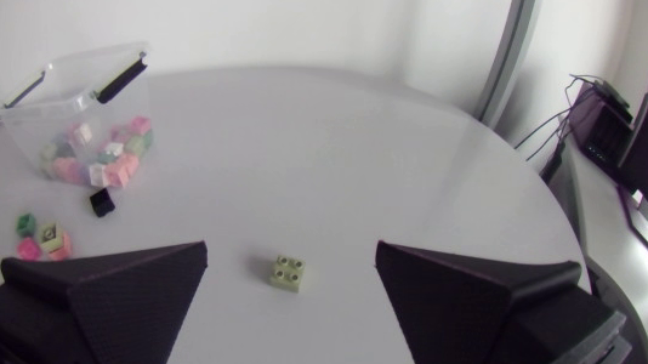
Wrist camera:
nearer to lens (the point at (236, 244) / the point at (303, 92)): point at (236, 244)
the point at (186, 352) depth value (millimetres): 212
distant one of the point at (341, 222), the point at (169, 282): point at (341, 222)
the point at (205, 212) z distance from camera (millimetres): 335
the point at (266, 277) depth value (millimetres): 288
